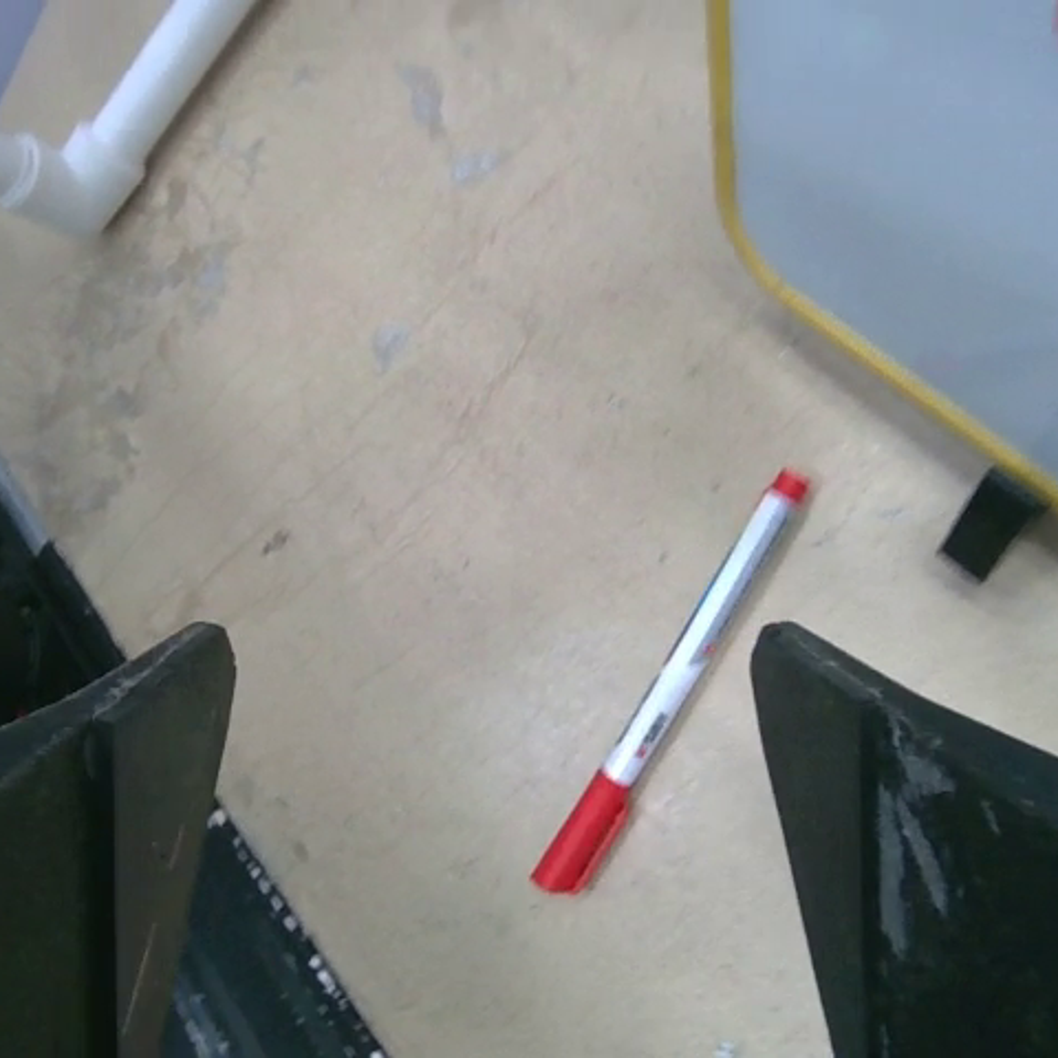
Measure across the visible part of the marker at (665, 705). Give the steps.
True size: about 14.0 cm
Endpoints: (551, 892), (805, 479)
Apparent size = sqrt((805 - 551)^2 + (892 - 479)^2) = 485 px
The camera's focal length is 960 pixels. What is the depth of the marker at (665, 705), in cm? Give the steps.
Depth = focal length * true size / apparent size = 960 * 14.0 / 485 = 27.7 cm
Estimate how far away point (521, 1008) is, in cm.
29.5
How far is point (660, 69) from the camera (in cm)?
30.2
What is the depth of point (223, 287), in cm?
40.4
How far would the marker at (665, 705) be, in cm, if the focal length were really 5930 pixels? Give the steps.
Depth = focal length * true size / apparent size = 5930 * 14.0 / 485 = 171.2 cm
